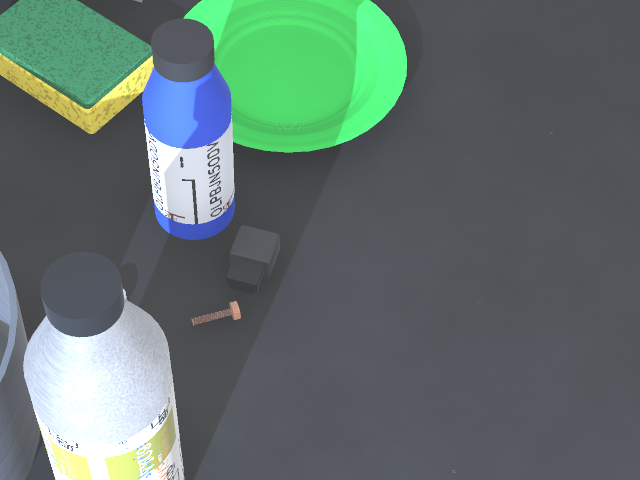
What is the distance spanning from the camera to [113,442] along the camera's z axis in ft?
1.754

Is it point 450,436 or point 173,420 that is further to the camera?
point 450,436

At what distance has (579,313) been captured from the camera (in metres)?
0.708

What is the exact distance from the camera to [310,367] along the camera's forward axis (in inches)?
26.90

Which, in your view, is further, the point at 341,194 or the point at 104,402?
the point at 341,194

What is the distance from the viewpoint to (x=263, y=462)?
651mm

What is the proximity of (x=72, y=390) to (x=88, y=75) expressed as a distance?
0.290m

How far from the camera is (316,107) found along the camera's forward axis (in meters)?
0.780

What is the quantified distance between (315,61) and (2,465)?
1.060 ft

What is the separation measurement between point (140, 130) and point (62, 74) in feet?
0.180

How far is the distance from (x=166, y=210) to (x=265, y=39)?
0.154 meters

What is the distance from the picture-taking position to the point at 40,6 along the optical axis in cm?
78.5

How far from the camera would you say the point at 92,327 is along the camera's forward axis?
0.489 m

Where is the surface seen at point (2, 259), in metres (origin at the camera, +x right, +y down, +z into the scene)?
(-0.145, 0.009, 0.602)

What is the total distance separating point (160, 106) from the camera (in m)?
0.646

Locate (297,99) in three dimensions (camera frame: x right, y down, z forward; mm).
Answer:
(-13, -84, 783)

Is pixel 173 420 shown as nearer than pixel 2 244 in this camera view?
Yes
